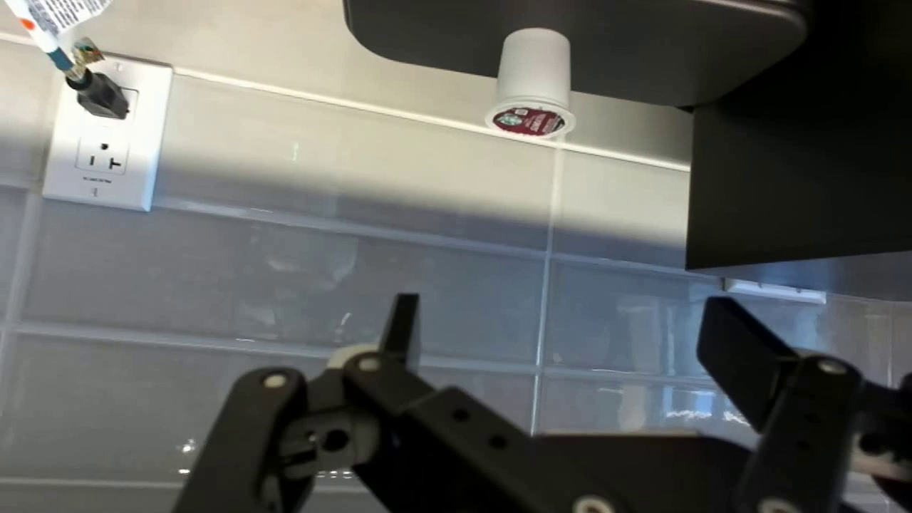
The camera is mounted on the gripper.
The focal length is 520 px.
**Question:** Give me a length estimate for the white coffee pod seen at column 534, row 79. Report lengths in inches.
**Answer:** around 2.3 inches

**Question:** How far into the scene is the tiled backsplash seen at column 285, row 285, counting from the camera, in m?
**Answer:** around 0.422 metres

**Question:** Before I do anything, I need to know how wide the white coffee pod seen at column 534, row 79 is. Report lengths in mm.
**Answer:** around 40 millimetres

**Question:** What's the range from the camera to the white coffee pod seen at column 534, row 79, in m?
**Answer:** around 0.274 metres

